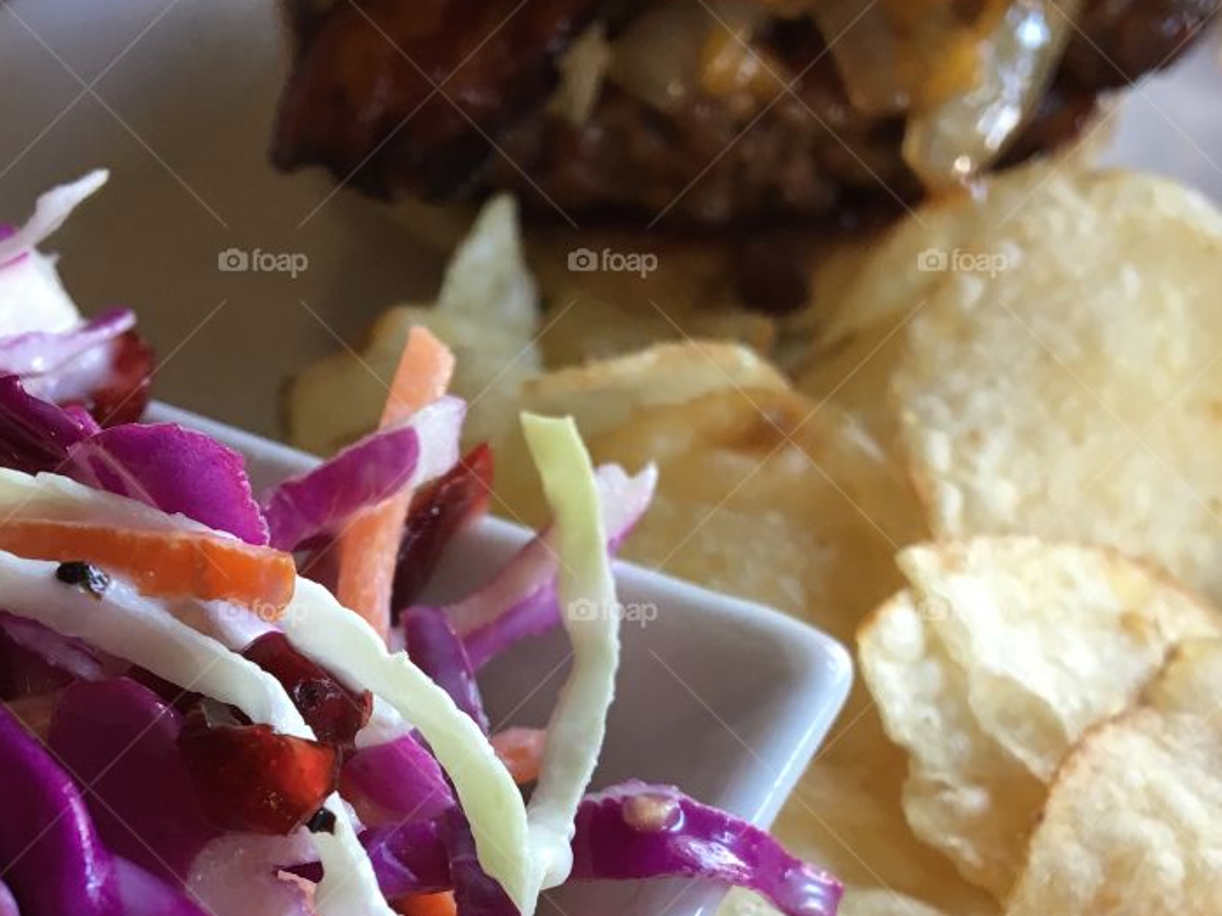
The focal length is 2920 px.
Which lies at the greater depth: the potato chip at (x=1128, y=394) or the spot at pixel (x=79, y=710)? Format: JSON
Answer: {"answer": "potato chip at (x=1128, y=394)"}
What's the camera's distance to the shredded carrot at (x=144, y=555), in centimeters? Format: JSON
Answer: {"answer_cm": 18.9}
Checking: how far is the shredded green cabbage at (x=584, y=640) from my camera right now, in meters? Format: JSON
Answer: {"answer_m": 0.212}
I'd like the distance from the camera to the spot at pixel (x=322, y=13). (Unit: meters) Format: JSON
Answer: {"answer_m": 0.307}
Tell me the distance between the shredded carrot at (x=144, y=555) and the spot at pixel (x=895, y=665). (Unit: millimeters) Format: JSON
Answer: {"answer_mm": 76}
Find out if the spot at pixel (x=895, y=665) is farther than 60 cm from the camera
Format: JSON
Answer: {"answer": false}
